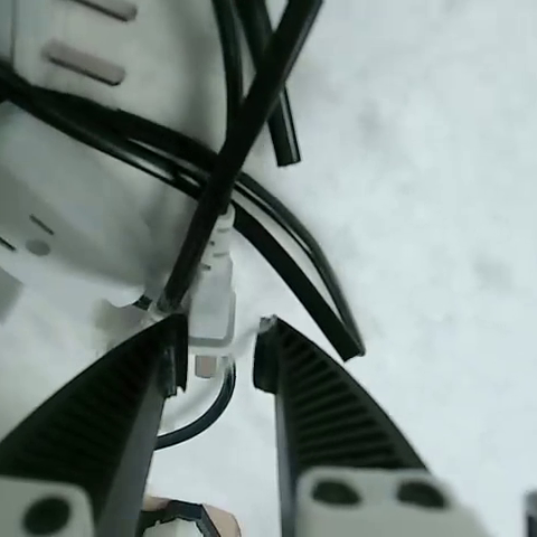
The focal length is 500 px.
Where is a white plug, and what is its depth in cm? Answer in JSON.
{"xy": [10, 185], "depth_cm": 10.1}
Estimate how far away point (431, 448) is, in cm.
19.4
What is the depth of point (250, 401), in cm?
18.5
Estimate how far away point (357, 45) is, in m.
0.101
